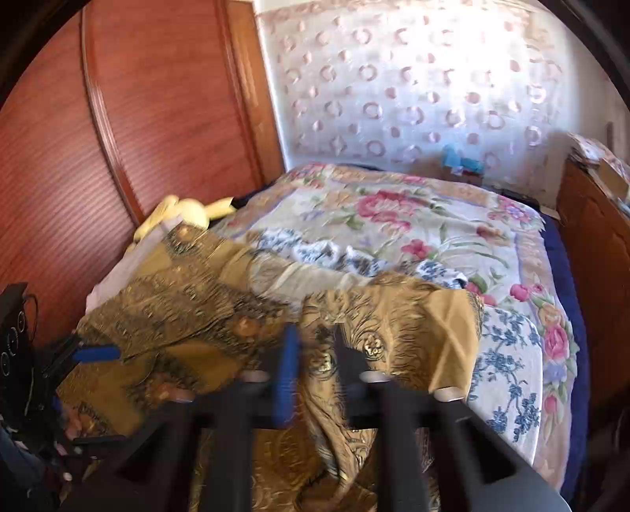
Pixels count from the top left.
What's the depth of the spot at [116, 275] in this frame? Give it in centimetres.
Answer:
29 cm from the camera.
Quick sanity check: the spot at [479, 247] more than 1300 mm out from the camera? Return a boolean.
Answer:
false
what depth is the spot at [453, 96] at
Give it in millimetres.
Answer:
Approximately 1121 mm.
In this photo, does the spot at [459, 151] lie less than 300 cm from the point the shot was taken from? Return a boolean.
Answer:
true
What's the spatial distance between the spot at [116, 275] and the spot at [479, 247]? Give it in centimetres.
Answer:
97 cm
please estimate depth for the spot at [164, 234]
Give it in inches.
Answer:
Estimated at 13 in.
